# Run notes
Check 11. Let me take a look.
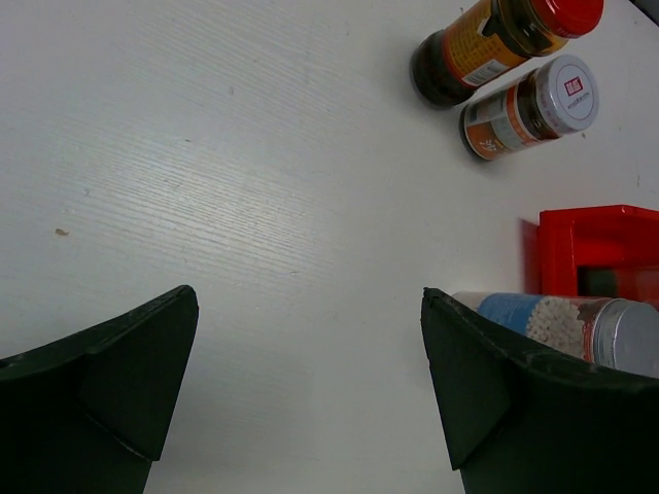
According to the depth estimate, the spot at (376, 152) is 348 mm from the camera.
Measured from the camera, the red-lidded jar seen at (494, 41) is 291 mm away.
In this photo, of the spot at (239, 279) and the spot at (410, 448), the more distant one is the spot at (410, 448).
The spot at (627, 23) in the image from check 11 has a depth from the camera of 517 mm.
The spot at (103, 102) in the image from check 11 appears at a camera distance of 266 mm.
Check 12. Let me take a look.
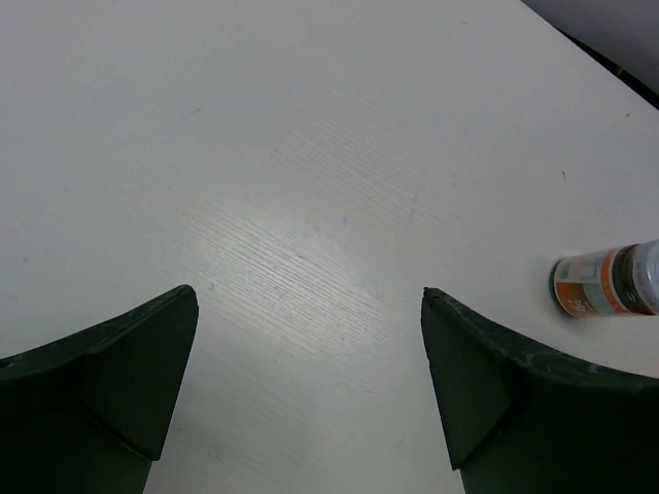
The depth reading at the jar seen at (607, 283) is 342 mm.
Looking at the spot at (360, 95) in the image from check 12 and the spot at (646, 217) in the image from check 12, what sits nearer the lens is the spot at (360, 95) in the image from check 12.
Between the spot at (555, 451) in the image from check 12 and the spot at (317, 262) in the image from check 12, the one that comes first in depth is the spot at (555, 451) in the image from check 12.
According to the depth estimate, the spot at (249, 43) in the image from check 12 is 361 mm from the camera.
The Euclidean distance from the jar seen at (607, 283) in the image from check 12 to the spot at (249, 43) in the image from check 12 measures 376 mm.
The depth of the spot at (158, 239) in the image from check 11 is 274 mm.
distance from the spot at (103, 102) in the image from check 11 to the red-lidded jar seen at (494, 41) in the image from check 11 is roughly 277 mm
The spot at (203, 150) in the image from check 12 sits 331 mm from the camera.
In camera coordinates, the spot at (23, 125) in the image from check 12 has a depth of 298 mm.
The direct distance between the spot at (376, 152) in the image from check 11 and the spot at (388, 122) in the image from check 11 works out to 32 mm.
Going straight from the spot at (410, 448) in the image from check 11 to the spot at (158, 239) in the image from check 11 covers 266 mm.
